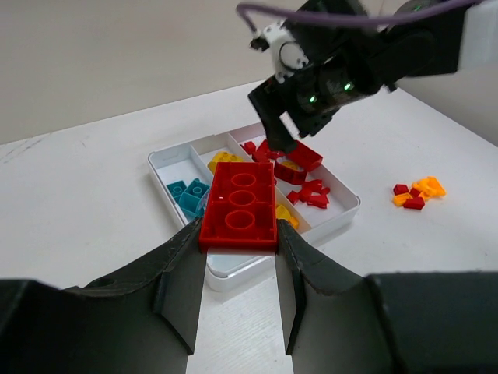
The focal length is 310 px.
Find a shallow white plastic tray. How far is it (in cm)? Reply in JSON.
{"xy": [184, 161], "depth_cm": 56.6}
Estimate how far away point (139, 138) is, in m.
0.61
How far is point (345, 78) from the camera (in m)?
0.31
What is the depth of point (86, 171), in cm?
53.6
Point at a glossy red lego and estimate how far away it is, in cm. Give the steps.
Pixel: (239, 222)
Endpoints: (206, 207), (274, 208)
Size in the image = sqrt((274 - 206)^2 + (208 - 207)^2) = 68 px
True size: about 3.0 cm
Depth = focal length * true size / size in the image = 310 * 3.0 / 68 = 13.7 cm
